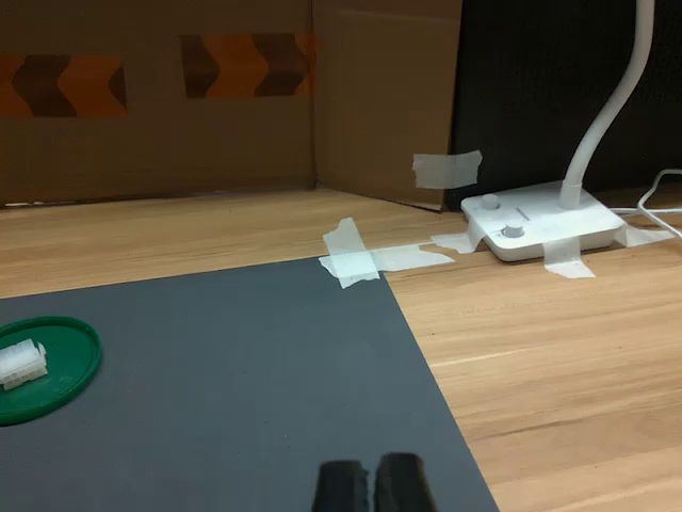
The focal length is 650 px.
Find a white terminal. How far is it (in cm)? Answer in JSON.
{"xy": [22, 360], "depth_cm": 38.7}
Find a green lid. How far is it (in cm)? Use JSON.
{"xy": [69, 340], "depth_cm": 42.2}
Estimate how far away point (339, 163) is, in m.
0.590
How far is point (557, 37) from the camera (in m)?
0.492
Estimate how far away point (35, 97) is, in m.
0.536
